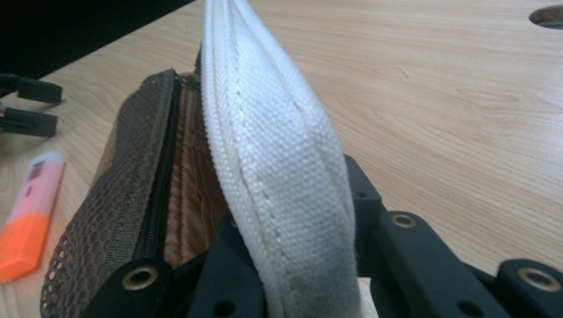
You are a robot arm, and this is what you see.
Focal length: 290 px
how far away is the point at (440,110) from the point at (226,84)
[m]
Approx. 0.182 m.
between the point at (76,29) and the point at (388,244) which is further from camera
The point at (76,29).
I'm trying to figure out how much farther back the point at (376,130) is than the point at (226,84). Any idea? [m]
Approx. 0.134 m.
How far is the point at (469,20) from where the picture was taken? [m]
Approx. 0.276 m.
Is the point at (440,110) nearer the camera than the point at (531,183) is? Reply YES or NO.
NO.
